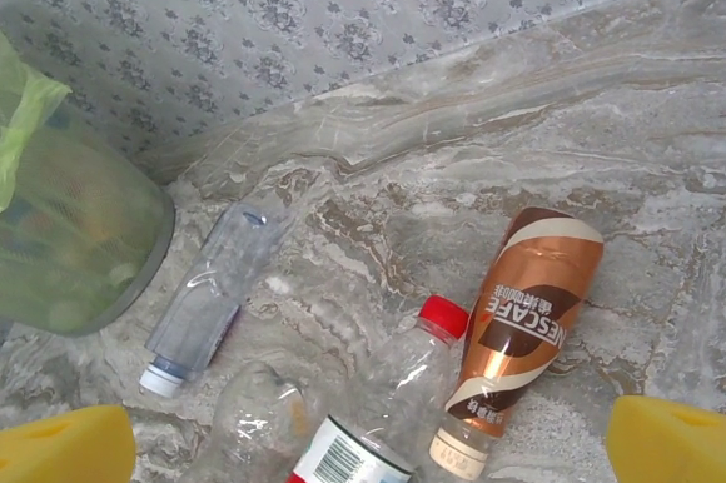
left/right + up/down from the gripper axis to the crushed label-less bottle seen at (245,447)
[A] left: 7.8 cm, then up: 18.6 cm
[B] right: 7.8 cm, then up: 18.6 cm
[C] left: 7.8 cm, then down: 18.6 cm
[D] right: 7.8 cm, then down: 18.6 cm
[C] left: 7.8 cm, then down: 18.6 cm
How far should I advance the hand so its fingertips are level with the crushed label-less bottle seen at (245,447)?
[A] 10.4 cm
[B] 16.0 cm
[B] 16.0 cm
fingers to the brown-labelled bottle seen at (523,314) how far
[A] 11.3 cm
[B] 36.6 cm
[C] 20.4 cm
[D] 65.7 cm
[C] 20.4 cm
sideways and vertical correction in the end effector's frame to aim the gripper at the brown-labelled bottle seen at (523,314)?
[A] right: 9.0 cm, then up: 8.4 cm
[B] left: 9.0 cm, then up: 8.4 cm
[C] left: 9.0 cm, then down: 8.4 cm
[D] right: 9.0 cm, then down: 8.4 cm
[D] right: 9.0 cm, then down: 8.4 cm
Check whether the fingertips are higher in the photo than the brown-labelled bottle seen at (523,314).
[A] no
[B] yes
[A] no
